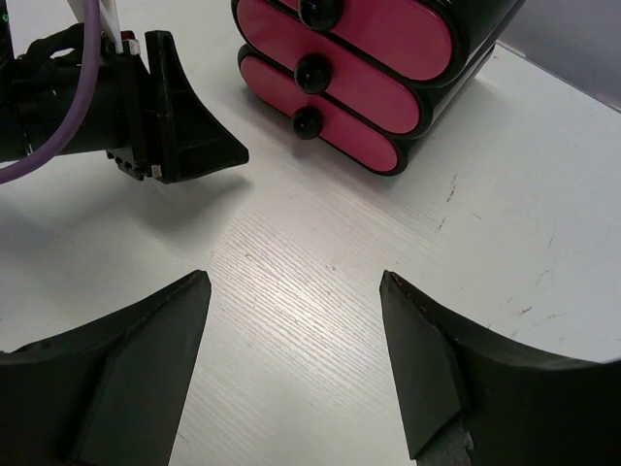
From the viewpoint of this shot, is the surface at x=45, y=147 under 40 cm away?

Yes.

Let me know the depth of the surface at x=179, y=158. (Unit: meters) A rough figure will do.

Its depth is about 0.28 m.

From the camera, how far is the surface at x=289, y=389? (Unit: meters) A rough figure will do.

Maybe 0.30 m.

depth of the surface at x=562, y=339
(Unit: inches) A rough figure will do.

About 13 in from the camera.

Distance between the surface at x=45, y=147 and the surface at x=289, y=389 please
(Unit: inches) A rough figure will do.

They're about 9 in apart.

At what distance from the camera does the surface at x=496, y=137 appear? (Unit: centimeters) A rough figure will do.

Approximately 41 cm.

